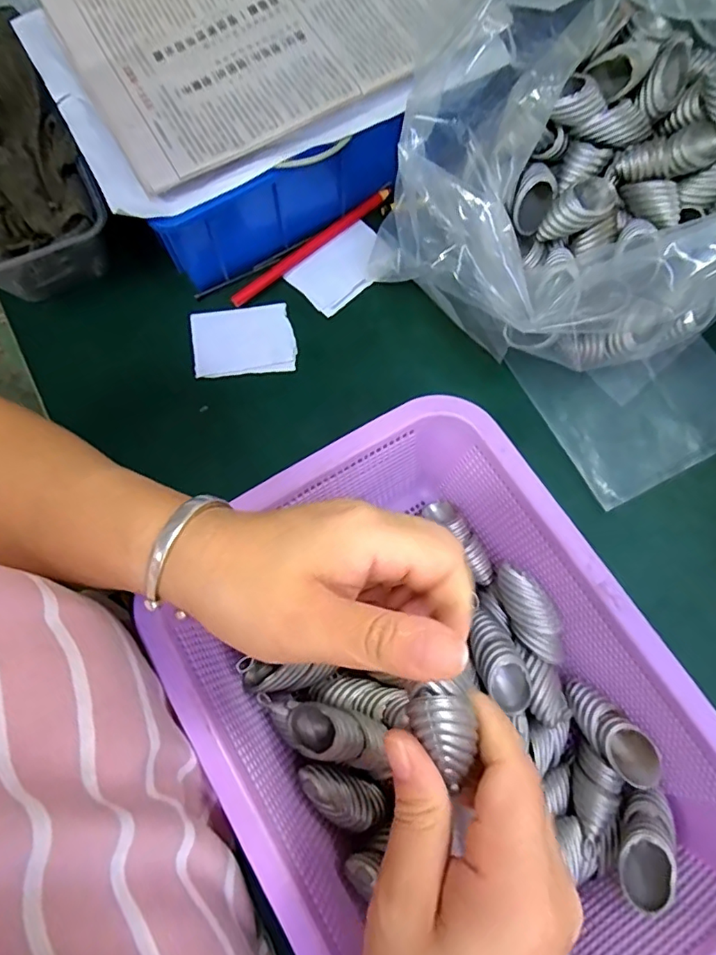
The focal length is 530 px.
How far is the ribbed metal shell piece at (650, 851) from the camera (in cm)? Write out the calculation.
Edge pixels: (647, 789), (647, 913)
Real size across the view: about 6.5 cm
Apparent size = 913 - 789 = 124 px
Depth = focal length * real size / apparent size = 530 * 6.5 / 124 = 27.8 cm
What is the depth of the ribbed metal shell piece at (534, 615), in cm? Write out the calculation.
Edge pixels: (508, 564), (553, 665)
Real size across the view: about 6.5 cm
Apparent size = sqrt((553 - 508)^2 + (665 - 564)^2) = 111 px
Depth = focal length * real size / apparent size = 530 * 6.5 / 111 = 31.0 cm
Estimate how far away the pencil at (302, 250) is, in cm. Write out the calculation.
Edge pixels: (232, 305), (390, 190)
Real size across the view: about 15.6 cm
Apparent size = sqrt((390 - 232)^2 + (305 - 190)^2) = 195 px
Depth = focal length * real size / apparent size = 530 * 15.6 / 195 = 42.4 cm
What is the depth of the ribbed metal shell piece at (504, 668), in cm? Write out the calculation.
Edge pixels: (476, 610), (525, 711)
Real size across the view: about 6.5 cm
Apparent size = sqrt((525 - 476)^2 + (711 - 610)^2) = 112 px
Depth = focal length * real size / apparent size = 530 * 6.5 / 112 = 30.8 cm
